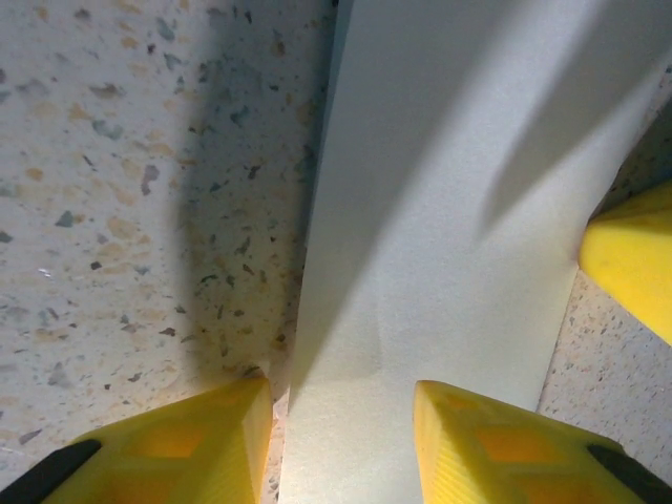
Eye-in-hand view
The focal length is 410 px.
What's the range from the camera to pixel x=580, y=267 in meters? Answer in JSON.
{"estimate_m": 0.127}
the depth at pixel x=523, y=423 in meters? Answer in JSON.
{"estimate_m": 0.070}
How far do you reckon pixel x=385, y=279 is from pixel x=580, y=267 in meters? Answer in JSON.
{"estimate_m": 0.071}
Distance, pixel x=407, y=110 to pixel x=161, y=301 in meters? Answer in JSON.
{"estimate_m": 0.060}
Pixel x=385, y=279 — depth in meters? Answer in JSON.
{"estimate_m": 0.096}
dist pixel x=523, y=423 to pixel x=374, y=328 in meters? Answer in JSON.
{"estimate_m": 0.040}
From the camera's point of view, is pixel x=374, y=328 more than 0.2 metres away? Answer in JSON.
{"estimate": false}
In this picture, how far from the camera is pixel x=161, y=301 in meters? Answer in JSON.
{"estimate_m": 0.075}
